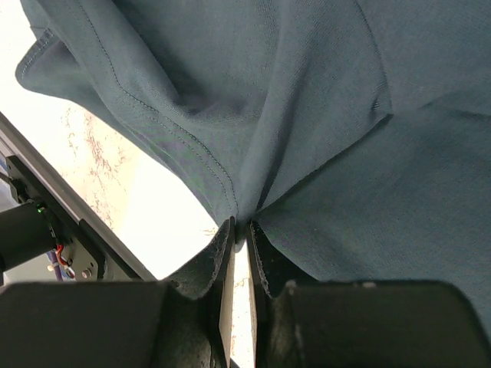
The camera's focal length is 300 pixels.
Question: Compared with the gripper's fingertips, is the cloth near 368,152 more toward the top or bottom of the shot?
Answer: top

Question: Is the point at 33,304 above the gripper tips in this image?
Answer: no

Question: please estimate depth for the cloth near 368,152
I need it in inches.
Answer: 4.7

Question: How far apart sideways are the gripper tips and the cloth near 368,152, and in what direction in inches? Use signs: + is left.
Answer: -2.0

